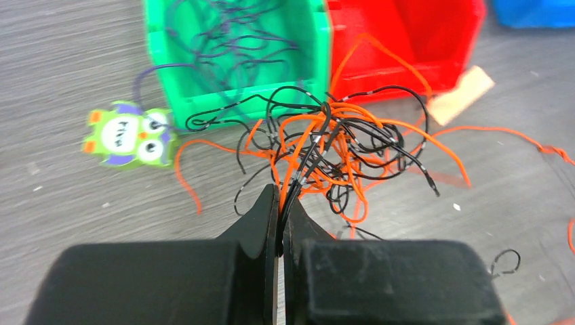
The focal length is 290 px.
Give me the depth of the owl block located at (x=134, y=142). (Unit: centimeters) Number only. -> 23.2
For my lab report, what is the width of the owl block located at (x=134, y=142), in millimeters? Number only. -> 66
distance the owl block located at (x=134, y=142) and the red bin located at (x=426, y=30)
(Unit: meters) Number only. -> 0.276
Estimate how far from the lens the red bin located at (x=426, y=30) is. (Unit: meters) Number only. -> 0.271
